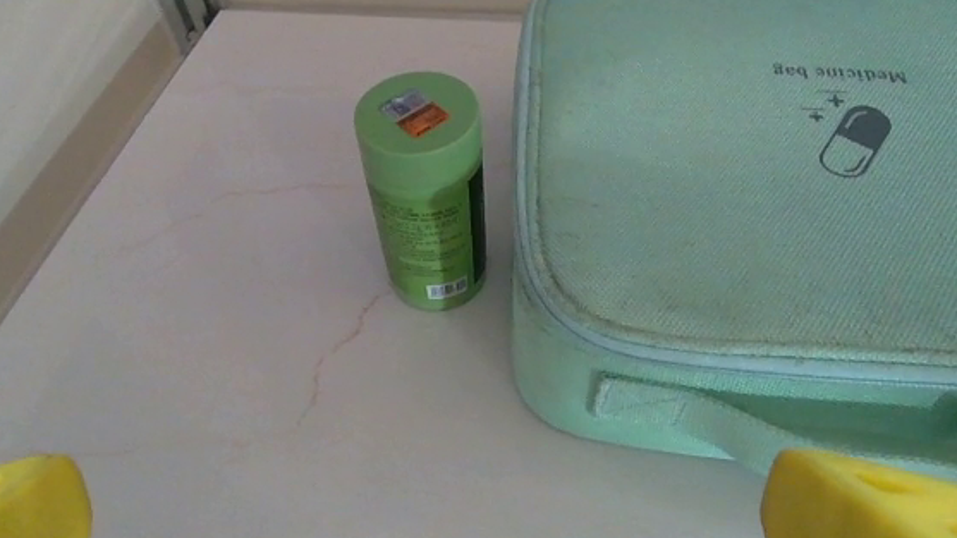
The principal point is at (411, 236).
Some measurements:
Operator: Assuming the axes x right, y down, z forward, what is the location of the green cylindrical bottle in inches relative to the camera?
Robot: (0.1, -1.6, 10.1)
